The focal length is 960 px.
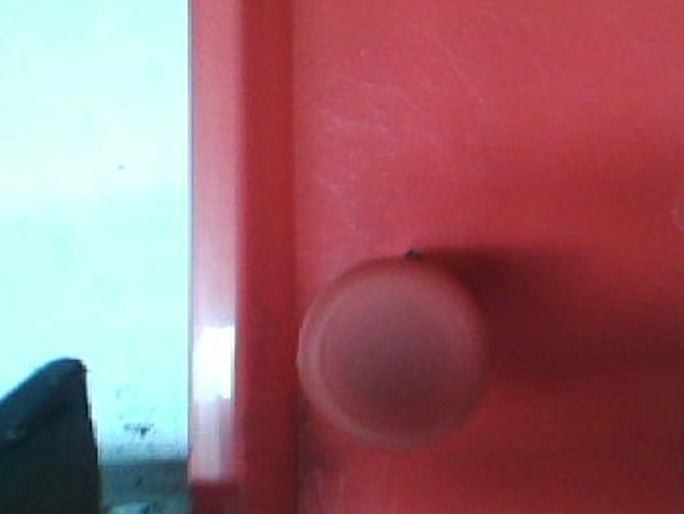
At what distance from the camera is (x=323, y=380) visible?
0.191m

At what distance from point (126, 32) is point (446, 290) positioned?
0.449 feet

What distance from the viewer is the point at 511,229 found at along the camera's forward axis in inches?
10.47

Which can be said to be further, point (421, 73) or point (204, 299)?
point (421, 73)

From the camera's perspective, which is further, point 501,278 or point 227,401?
point 501,278

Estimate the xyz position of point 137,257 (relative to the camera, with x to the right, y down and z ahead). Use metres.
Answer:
(-0.057, 0.000, 0.272)

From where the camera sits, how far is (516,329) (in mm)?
265

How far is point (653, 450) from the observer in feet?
0.860

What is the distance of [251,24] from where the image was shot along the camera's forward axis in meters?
0.242

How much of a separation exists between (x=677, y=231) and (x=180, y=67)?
0.147 meters

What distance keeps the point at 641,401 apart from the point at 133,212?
149 mm

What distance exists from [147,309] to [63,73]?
0.071m

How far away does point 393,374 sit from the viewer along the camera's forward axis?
0.190 m

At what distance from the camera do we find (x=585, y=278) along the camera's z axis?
0.869ft

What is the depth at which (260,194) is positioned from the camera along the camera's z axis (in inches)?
9.58

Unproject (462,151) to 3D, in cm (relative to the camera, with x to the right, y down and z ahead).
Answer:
(3.4, -2.9, 26.7)

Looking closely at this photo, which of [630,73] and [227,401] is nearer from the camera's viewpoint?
[227,401]
